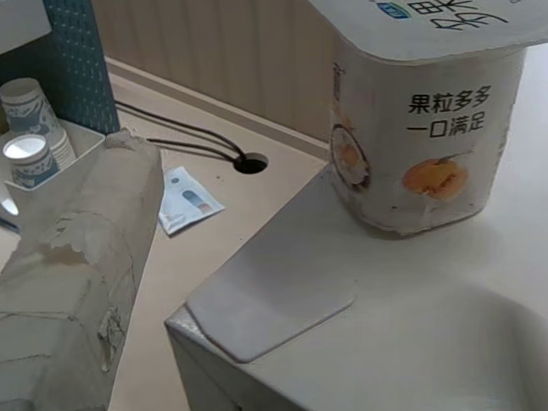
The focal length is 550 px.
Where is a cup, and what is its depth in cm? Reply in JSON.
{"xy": [35, 165], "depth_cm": 73.1}
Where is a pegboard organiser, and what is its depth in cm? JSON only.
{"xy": [61, 59], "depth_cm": 77.2}
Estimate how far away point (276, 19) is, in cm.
85.9
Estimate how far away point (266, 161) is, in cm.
95.0
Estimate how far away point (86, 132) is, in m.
0.83
